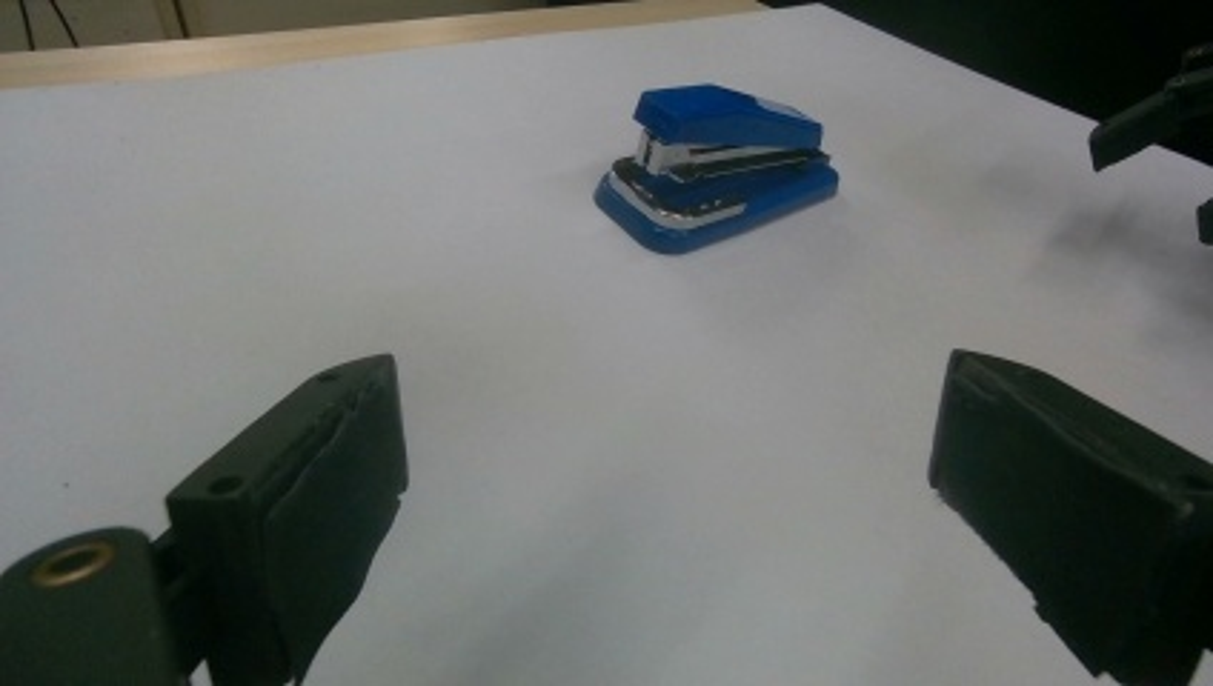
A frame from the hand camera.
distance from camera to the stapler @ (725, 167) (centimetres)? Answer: 28
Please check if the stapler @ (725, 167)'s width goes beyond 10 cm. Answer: no
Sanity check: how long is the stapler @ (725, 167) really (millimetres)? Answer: 113
